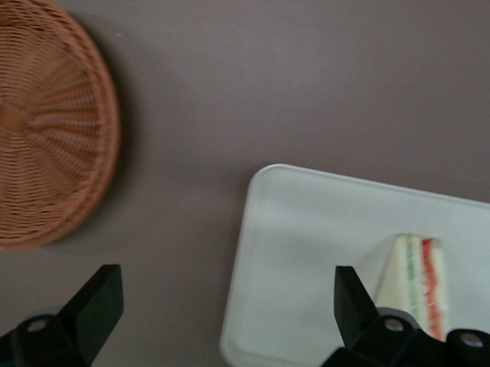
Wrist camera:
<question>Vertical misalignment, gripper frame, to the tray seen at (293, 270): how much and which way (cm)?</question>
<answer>13.2 cm down.</answer>
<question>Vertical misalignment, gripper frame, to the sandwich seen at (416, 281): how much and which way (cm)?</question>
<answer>13.0 cm down.</answer>
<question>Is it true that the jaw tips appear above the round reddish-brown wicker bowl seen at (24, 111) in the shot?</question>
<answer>No.</answer>
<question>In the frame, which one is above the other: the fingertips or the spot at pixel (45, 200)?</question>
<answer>The spot at pixel (45, 200).</answer>
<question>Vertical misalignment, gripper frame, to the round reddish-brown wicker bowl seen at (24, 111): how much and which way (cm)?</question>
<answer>5.8 cm up.</answer>
